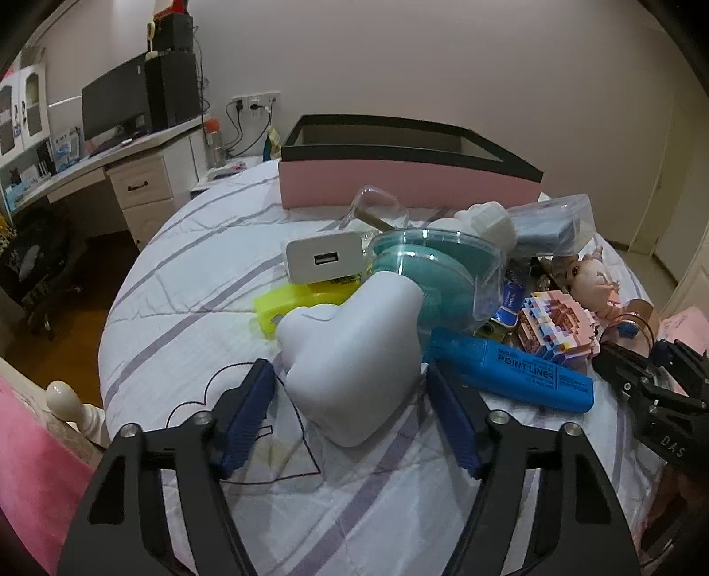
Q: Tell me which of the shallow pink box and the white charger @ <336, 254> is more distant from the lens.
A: the shallow pink box
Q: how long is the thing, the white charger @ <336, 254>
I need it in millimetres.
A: 40 millimeters
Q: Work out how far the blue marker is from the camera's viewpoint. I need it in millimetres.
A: 104 millimeters
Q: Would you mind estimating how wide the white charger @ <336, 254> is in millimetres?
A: 23 millimeters
